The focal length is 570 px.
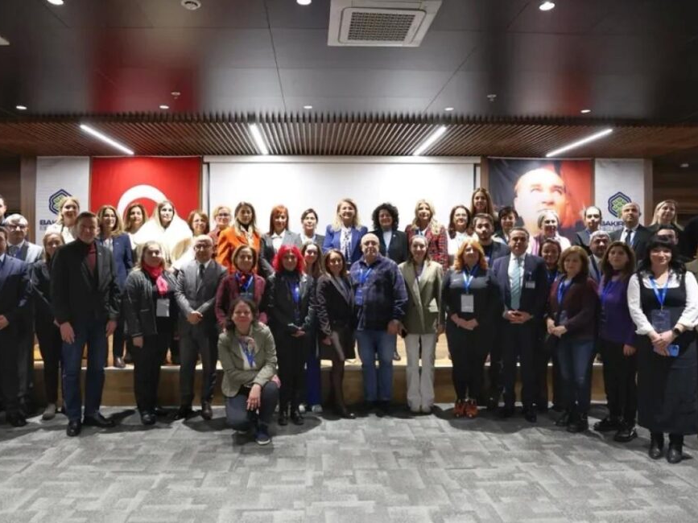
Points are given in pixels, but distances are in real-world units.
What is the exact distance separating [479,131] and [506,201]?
2289mm

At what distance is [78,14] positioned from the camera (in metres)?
3.68

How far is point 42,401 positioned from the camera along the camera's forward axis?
4.81 m

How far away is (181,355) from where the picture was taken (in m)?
4.47

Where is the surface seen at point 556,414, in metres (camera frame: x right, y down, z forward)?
(1.67, 1.24, 4.67)

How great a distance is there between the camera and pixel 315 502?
2.96 m

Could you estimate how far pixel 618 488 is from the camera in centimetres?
320

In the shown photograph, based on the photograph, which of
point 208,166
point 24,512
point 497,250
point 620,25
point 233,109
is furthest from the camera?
point 208,166

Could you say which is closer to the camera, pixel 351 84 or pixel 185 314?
pixel 185 314

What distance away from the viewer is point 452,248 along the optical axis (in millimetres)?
5332

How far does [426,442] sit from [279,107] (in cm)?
396

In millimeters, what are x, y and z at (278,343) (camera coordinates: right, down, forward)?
(-545, 634, 4426)

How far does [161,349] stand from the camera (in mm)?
4449

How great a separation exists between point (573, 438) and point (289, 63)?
3.64 metres

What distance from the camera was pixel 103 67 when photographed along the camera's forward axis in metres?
4.78

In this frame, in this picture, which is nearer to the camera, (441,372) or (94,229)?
(94,229)

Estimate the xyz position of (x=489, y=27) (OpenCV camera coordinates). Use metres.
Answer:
(0.98, -1.63, 4.03)

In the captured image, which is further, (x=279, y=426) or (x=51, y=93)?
(x=51, y=93)

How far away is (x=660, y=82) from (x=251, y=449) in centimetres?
484

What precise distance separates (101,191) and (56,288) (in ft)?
18.8

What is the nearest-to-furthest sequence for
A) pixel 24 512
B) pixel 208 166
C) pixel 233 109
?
1. pixel 24 512
2. pixel 233 109
3. pixel 208 166

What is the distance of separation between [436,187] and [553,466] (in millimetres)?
6440

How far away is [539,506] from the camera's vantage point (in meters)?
2.96
